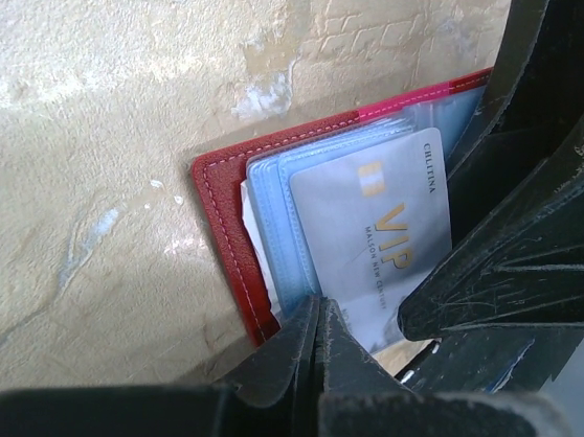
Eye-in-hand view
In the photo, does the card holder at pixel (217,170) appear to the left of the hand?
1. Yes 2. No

1

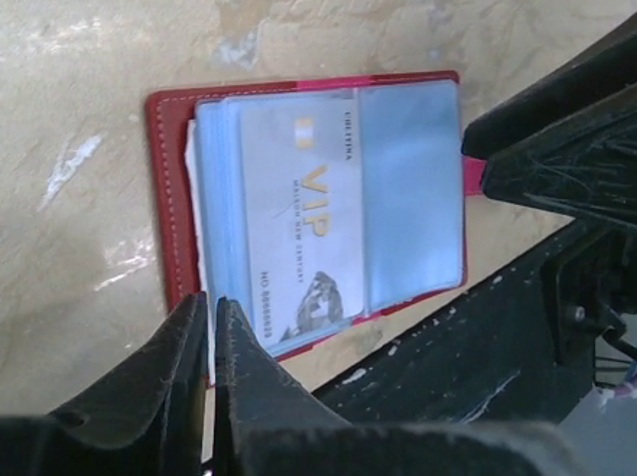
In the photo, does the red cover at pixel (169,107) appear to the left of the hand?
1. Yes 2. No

1

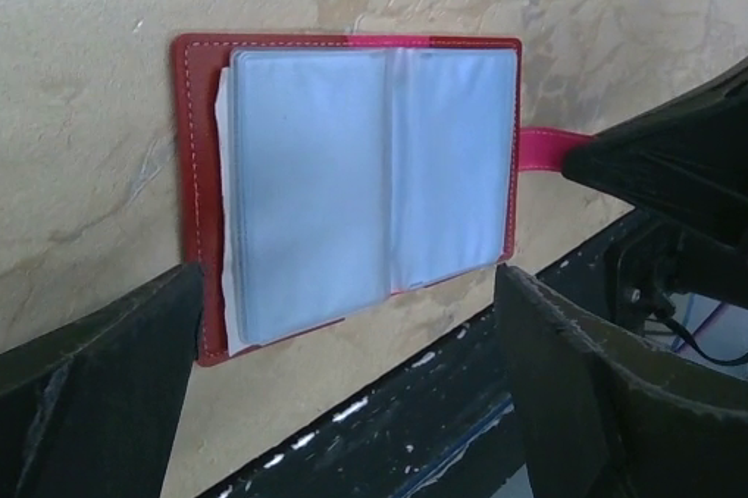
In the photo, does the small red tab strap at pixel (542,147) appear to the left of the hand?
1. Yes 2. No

2

